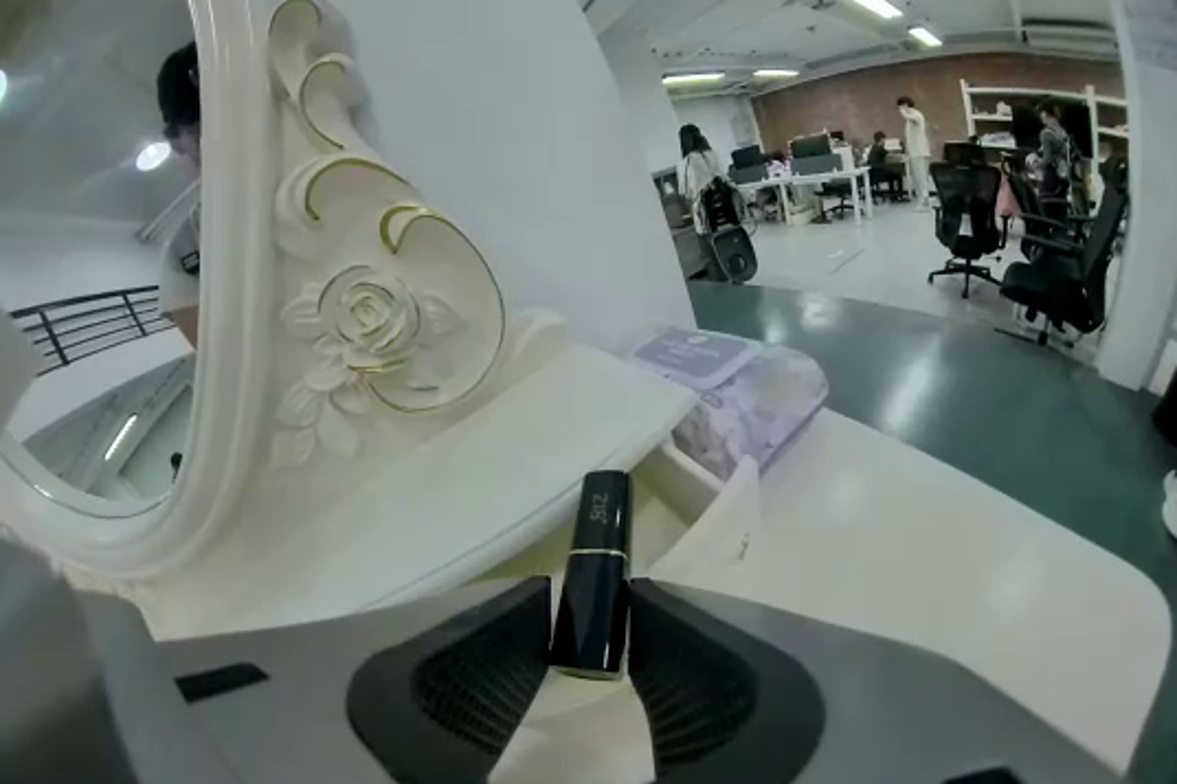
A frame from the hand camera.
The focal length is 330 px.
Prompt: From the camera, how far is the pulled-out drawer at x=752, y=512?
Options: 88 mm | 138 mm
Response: 138 mm

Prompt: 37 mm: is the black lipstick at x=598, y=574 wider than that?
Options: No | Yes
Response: No

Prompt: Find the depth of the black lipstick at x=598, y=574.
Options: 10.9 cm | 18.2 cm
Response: 10.9 cm

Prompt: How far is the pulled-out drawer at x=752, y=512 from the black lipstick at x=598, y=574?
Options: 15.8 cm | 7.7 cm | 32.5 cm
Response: 7.7 cm

